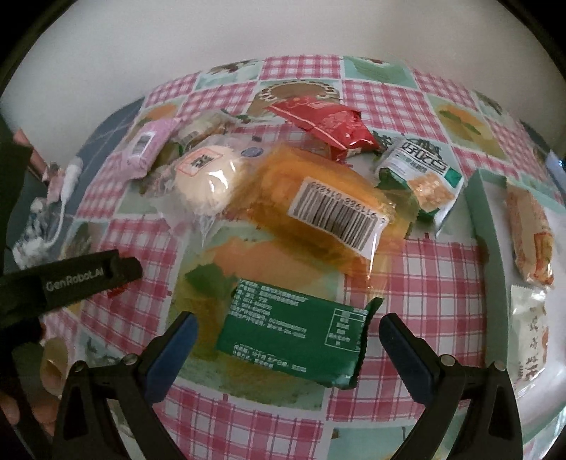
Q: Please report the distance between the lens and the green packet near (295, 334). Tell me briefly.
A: 3.8 in or so.
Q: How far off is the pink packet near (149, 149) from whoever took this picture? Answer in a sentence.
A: The camera is 7.3 in from the pink packet near (149, 149).
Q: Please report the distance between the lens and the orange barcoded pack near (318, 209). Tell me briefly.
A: Looks like 4.3 in.
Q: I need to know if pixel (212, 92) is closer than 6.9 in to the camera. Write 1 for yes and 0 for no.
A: 0
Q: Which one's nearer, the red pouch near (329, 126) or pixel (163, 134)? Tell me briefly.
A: Closer: the red pouch near (329, 126)
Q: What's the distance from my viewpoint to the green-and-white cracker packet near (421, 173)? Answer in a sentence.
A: The depth is 4.9 in.
